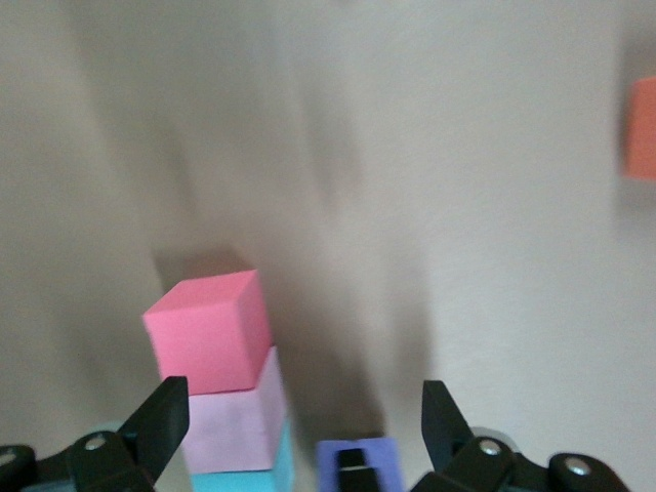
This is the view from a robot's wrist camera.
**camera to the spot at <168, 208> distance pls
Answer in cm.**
28.2 cm

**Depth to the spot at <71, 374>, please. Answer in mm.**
323 mm

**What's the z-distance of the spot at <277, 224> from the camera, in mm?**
281 mm

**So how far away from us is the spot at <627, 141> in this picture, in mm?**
254 mm

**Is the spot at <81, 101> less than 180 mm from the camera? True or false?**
False

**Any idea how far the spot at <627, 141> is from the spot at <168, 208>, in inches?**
12.2 in

